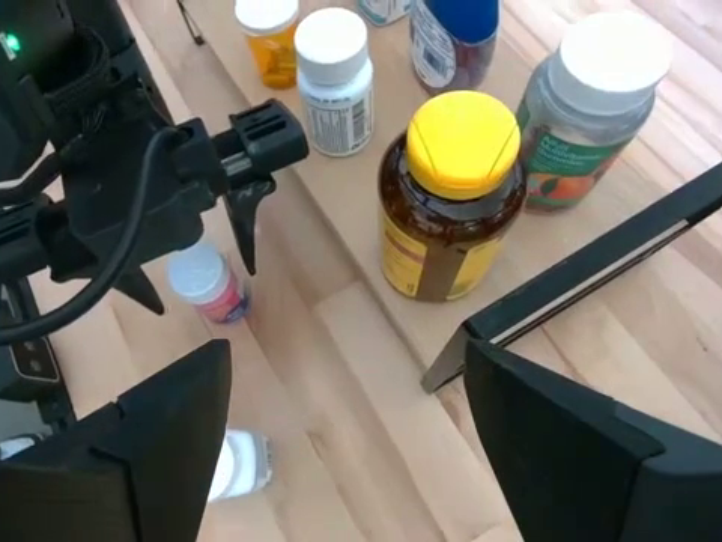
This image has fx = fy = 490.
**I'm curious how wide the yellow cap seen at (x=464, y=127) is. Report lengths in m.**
roughly 0.046 m

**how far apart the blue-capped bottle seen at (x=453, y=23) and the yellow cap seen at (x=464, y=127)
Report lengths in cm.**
Approximately 13.7 cm.

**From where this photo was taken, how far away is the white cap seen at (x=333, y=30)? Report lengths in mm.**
About 290 mm.

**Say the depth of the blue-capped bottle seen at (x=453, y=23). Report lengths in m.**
0.304 m, roughly.

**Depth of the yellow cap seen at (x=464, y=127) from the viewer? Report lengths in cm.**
The yellow cap seen at (x=464, y=127) sits about 20.8 cm away.

